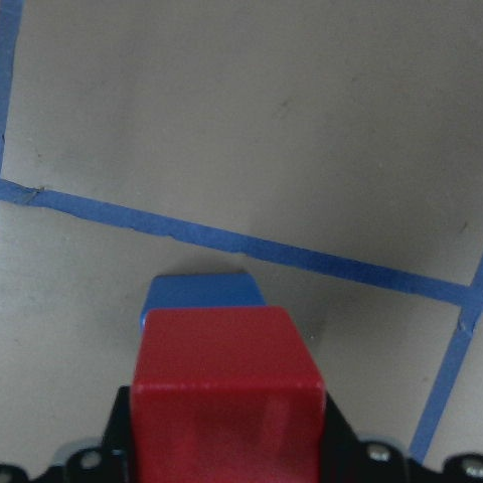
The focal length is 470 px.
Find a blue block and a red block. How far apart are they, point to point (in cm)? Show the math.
Blue block: at (213, 289), depth ≈ 20.3 cm
Red block: at (228, 394), depth ≈ 12.2 cm
Difference across the image ≈ 1.9 cm
Depth difference = 20.3 - 12.2 = 8.1 cm
Distance = √(difference across the image² + depth difference²) = √(1.9² + 8.1²) = 8.3 cm
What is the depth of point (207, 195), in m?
0.216
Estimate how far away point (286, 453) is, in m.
0.124
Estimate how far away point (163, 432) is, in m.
0.121
